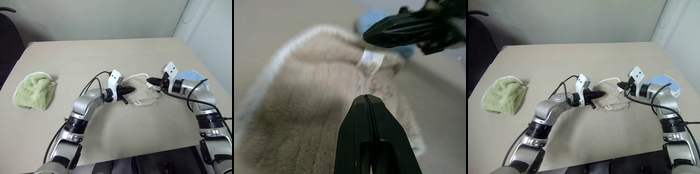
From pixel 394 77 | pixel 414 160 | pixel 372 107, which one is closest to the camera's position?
pixel 414 160

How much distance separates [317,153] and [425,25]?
0.553 feet

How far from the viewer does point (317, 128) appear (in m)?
0.104

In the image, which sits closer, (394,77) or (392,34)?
(392,34)

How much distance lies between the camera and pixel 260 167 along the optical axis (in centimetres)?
8.0

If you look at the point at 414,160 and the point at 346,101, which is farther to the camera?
the point at 346,101

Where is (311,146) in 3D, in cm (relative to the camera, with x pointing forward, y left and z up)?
(9.4, 2.5, -3.9)

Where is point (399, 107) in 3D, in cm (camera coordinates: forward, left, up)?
(16.7, -5.9, -2.3)

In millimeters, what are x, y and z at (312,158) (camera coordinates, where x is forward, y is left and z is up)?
(90, 24, -45)

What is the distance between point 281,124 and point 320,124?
27 millimetres

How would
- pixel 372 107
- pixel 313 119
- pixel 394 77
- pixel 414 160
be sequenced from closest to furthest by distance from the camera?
pixel 414 160 < pixel 372 107 < pixel 313 119 < pixel 394 77

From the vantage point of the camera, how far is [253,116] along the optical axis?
9.3 centimetres

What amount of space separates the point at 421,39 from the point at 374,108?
14.2 cm

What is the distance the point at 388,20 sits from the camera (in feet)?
0.474

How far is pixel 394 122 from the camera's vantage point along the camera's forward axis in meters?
0.067

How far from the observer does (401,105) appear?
171 millimetres

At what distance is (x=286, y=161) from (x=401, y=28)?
15.3 centimetres

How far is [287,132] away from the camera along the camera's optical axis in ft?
0.310

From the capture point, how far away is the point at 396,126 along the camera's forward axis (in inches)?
2.57

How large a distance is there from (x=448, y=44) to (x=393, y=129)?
0.160 m

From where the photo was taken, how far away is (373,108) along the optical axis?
0.073 metres
